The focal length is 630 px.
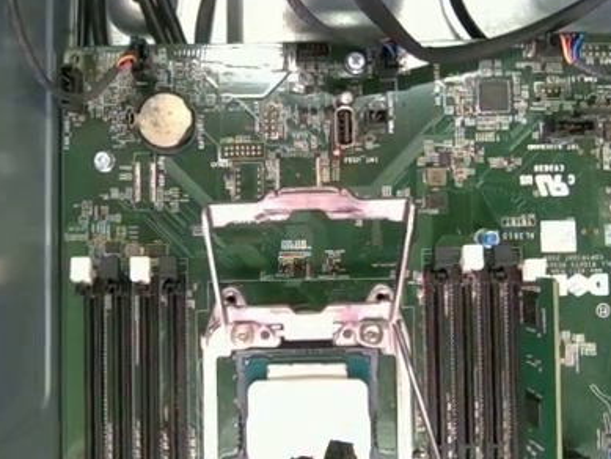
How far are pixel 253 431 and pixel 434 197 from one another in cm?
10.8

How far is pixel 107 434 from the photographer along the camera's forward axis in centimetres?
22.5

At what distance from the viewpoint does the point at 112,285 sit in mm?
216

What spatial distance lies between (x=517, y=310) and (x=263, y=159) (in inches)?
4.24

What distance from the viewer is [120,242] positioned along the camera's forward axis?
230mm

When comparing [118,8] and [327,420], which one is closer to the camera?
[327,420]

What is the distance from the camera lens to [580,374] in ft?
0.770

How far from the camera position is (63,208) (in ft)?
0.755

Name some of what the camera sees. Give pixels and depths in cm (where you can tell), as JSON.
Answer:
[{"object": "wire lever", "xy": [423, 411]}, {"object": "green motherboard", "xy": [250, 142], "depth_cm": 23.4}, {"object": "cpu", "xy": [308, 423], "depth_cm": 22.1}]

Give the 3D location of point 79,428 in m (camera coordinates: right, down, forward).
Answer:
(-0.084, 0.074, 0.226)

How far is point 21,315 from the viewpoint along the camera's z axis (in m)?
0.200

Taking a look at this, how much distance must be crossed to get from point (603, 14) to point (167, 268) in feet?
0.653

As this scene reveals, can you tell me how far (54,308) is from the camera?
0.224m

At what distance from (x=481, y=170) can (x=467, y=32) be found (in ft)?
0.184

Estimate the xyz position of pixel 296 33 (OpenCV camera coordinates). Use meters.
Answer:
(-0.004, -0.079, 0.250)

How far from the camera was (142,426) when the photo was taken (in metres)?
0.225
